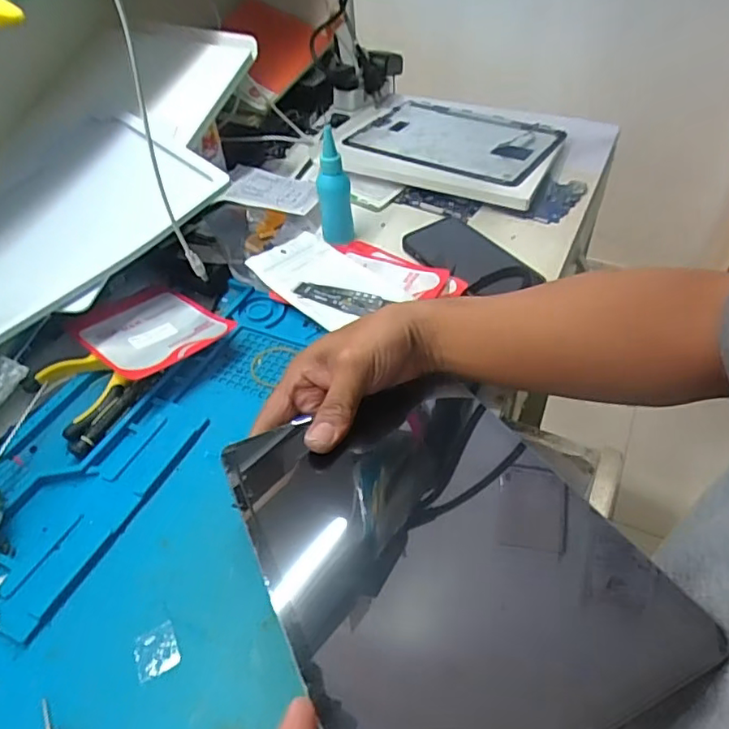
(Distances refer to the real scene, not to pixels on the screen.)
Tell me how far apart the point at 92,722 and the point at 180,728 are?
0.051 meters

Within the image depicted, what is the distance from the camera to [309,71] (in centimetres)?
83.8

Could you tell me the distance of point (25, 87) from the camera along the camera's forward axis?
0.590 m

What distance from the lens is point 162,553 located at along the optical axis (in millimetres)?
390

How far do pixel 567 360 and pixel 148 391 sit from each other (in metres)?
0.338

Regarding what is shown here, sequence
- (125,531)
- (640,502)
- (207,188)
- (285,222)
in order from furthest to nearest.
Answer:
1. (640,502)
2. (285,222)
3. (207,188)
4. (125,531)

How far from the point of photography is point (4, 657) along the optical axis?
0.347m

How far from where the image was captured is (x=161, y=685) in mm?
334

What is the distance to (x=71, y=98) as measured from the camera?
23.88 inches

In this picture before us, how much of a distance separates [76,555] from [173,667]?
0.107 m

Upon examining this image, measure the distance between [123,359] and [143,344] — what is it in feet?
0.079

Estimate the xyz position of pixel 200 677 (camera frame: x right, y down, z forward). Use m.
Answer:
(-0.096, 0.183, 0.335)

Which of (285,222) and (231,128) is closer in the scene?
(285,222)

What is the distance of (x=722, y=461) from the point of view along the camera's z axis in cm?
120.0

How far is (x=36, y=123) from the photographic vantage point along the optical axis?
0.624 meters

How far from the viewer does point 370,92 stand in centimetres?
89.2

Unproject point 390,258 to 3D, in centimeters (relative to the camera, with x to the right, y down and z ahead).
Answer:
(2.8, -11.1, 60.2)

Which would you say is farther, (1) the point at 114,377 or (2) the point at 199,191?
(2) the point at 199,191

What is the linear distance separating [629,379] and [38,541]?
438mm

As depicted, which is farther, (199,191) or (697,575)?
(199,191)

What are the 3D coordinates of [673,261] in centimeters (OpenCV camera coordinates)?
(83.0, -27.6, 153.9)

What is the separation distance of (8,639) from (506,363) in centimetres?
37.3

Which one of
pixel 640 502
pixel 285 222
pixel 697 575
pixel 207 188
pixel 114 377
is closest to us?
pixel 697 575
